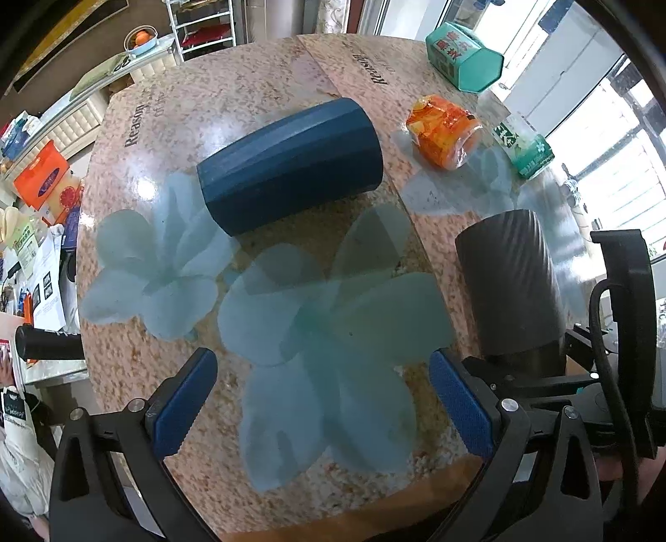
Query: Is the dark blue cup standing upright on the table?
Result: No, the dark blue cup is lying on its side.
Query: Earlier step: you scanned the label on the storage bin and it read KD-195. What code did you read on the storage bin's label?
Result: KD-195
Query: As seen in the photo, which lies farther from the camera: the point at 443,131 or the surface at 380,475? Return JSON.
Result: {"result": "point at 443,131"}
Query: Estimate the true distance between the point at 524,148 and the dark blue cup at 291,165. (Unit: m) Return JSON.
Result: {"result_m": 0.283}
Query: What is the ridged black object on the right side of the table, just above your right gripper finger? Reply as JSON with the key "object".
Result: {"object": "black cup"}
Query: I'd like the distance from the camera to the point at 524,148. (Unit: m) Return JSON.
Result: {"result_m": 0.212}
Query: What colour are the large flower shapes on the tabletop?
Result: Pale blue-green
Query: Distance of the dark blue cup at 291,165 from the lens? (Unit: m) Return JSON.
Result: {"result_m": 0.144}
